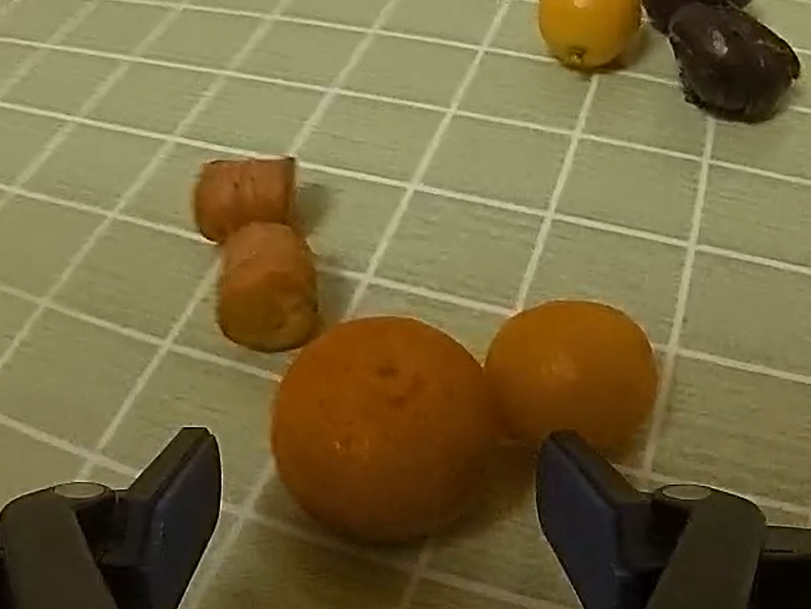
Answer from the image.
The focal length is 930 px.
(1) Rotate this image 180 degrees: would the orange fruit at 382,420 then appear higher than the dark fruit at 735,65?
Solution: yes
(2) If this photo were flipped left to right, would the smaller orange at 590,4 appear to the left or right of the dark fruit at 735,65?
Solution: right
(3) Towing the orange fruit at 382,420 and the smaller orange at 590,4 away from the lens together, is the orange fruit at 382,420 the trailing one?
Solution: yes
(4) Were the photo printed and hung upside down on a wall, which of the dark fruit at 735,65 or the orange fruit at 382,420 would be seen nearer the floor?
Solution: the dark fruit
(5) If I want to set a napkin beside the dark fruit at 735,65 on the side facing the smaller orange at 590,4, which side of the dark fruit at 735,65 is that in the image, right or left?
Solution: left
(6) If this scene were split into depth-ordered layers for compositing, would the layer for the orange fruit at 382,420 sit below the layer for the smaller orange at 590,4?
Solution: no
